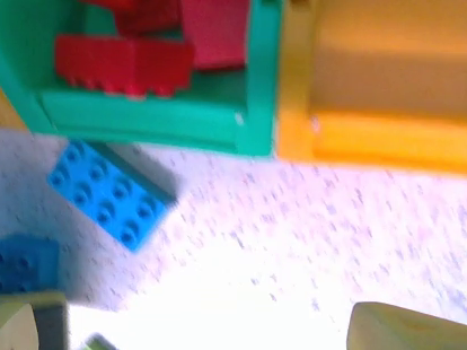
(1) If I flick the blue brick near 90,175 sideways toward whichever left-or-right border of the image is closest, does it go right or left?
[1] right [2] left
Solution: 2
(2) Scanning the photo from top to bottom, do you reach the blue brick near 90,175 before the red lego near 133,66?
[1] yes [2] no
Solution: 2
